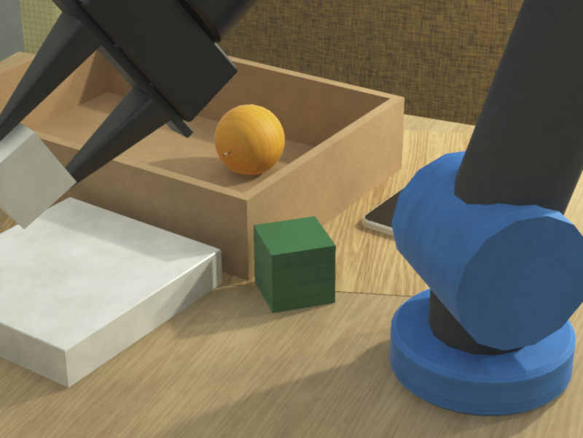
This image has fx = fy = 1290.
estimated depth of the spot at pixel (435, 39) ... 1606 millimeters.
closer one (the cube seen at (29, 176), the box seen at (92, 287)) ... The cube.
3D distance between the cube seen at (29, 176) and the block seen at (294, 263) ... 306 millimeters.
the block seen at (294, 263) distance from lens ... 1013 millimeters.
depth of the spot at pixel (442, 212) ... 889 millimeters.
measured depth of the spot at pixel (424, 296) ... 982 millimeters.
direct distance the box seen at (92, 287)–the spot at pixel (442, 212) ... 287 millimeters.
